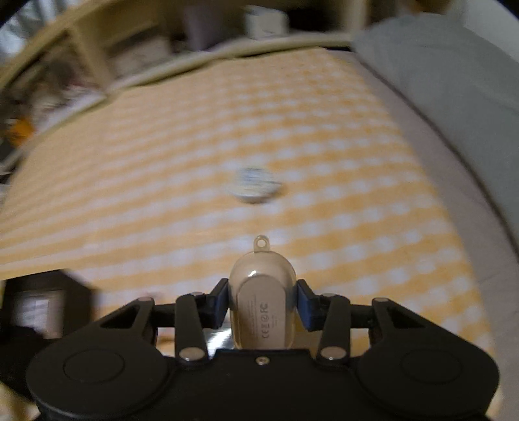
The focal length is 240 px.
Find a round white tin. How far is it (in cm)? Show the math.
Position in the image: (255, 186)
Opposite edges: (236, 174), (271, 197)
Size in the image = √((271 − 236)² + (197 − 174)²) = 42 px
True size ≈ 5.0 cm
Distance from the camera = focal length × true size / size in the image = 240 × 5.0 / 42 = 28.6 cm
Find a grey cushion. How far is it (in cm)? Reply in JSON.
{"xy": [438, 81], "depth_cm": 27.3}
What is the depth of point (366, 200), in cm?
26.5
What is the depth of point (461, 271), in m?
0.207
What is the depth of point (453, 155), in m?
0.290
